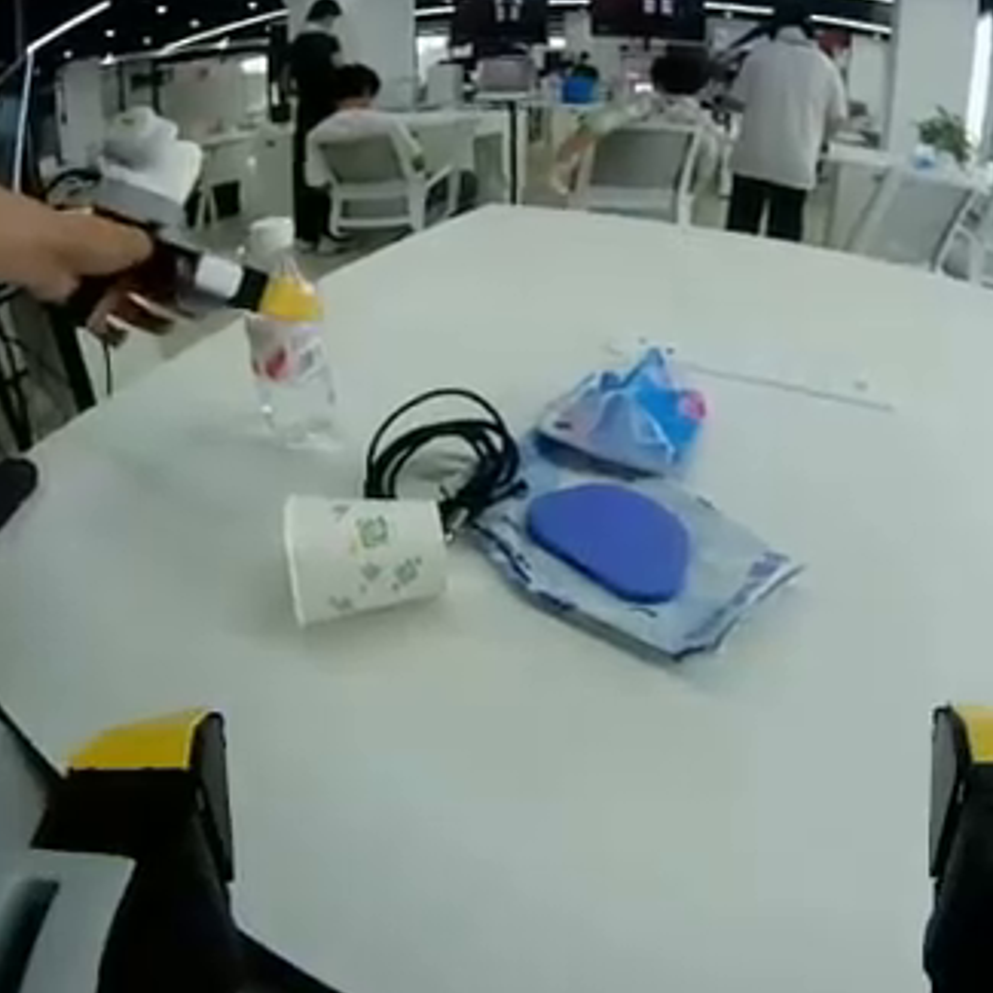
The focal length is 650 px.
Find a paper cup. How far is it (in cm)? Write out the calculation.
Location: (362, 554)
Edge pixels: (359, 502), (374, 608)
Size in pixels = √((374 − 359)² + (608 − 502)²) = 107 px
Actual size ≈ 5.7 cm
Depth = focal length × actual size ÷ size in pixels = 650 × 5.7 ÷ 107 = 34.6 cm
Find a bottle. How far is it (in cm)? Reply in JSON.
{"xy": [288, 346], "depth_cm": 42.8}
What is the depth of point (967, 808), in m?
0.072
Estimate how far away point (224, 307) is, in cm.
36.6
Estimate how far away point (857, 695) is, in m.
0.298
